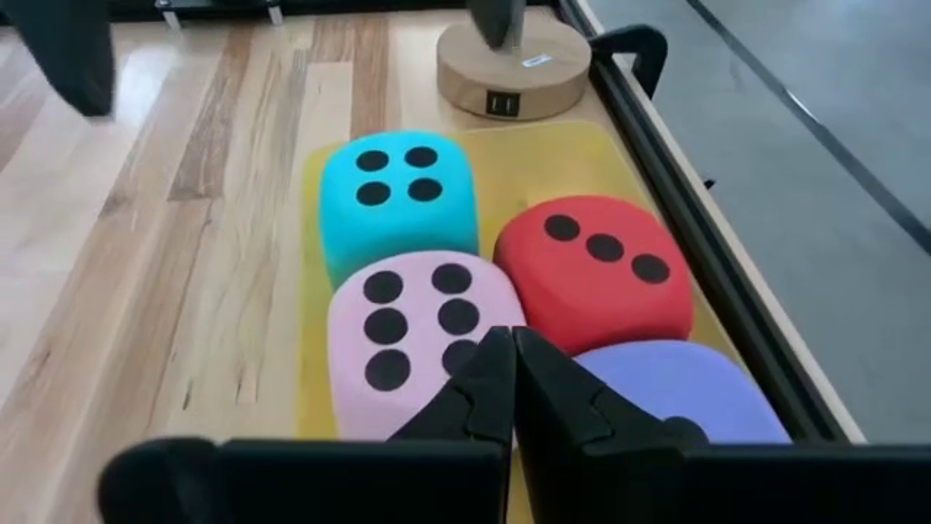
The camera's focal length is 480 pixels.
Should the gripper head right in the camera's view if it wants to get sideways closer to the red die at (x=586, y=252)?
yes
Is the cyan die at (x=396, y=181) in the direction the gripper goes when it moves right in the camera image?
no
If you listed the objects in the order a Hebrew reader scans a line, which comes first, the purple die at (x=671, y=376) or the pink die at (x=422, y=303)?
the purple die
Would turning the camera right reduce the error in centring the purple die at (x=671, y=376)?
yes
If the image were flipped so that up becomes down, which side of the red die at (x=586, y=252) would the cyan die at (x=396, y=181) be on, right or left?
left
